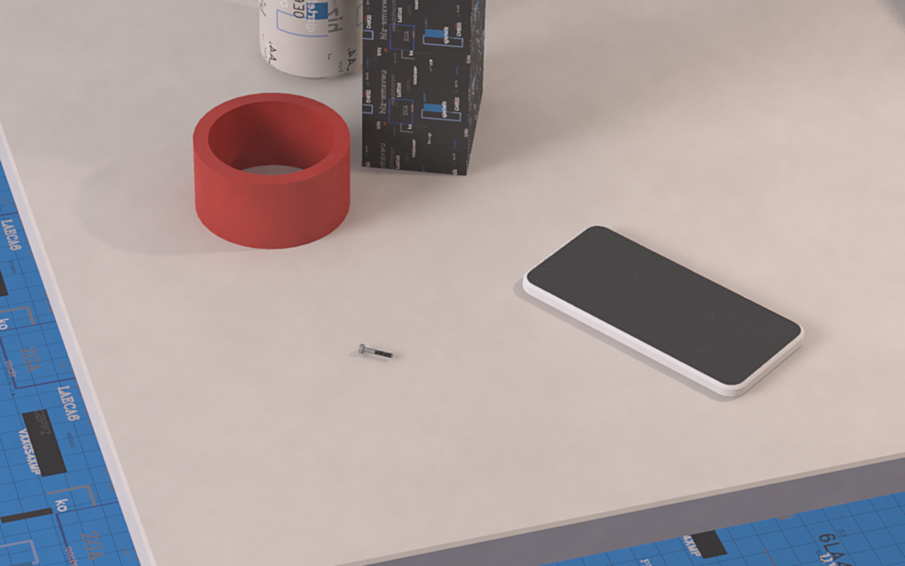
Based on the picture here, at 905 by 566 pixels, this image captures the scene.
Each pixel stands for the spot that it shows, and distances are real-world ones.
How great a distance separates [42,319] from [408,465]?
4.727 feet

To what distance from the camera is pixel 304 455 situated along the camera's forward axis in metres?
1.759

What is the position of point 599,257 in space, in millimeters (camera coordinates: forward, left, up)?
(1891, -87, 15)

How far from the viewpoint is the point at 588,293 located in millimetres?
1864

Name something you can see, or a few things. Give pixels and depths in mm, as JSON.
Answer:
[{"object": "phone", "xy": [664, 310], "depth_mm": 1853}]

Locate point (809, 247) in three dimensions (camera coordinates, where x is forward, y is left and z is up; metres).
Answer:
(1.916, -0.213, 0.021)

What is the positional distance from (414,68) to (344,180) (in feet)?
0.262

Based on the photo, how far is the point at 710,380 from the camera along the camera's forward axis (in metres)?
1.806

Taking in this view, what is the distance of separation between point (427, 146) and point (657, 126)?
156mm

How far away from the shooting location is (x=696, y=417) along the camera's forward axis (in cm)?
179.1

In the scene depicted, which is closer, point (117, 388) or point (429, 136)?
point (117, 388)

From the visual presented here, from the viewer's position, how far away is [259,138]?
6.419 feet

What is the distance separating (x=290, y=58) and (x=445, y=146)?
0.455ft

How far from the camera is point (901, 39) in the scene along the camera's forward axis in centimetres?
209.5

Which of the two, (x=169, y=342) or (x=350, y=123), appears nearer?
(x=169, y=342)

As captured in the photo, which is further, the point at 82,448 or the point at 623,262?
the point at 82,448

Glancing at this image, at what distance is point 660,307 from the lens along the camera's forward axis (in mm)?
1855

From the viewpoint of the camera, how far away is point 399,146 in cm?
195.7
